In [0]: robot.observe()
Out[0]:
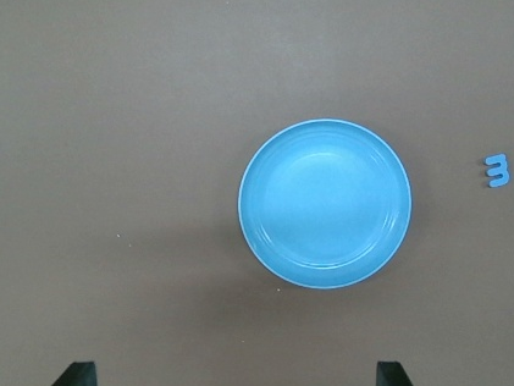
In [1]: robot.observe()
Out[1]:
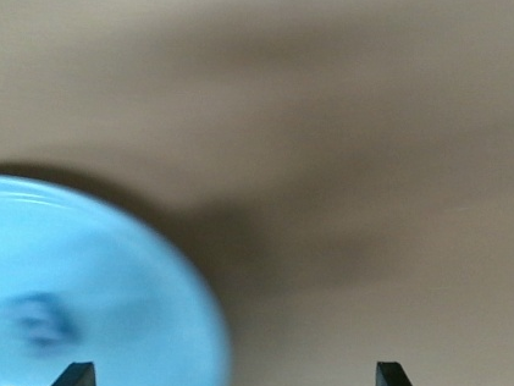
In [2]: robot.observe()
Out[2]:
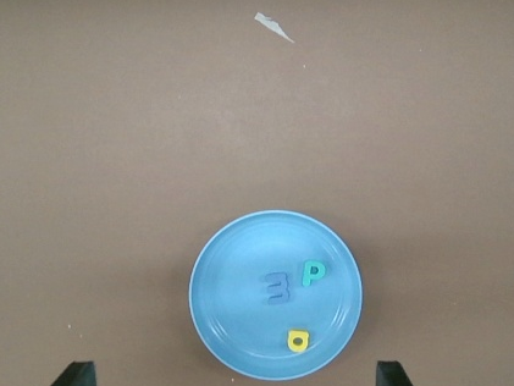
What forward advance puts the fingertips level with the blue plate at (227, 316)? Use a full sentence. The forward offset of the blue plate at (227, 316) from the gripper's fingertips along the gripper's axis is 383 mm.
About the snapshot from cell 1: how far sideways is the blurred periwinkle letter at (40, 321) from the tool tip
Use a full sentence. To be in line with the blurred periwinkle letter at (40, 321), the fingertips should slide 107 mm left.
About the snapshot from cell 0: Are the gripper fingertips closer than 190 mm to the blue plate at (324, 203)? nope
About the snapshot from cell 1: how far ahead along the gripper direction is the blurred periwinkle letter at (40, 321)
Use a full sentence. Moving straight along its axis, the tool tip reaches the level of the blurred periwinkle letter at (40, 321) after 76 mm.
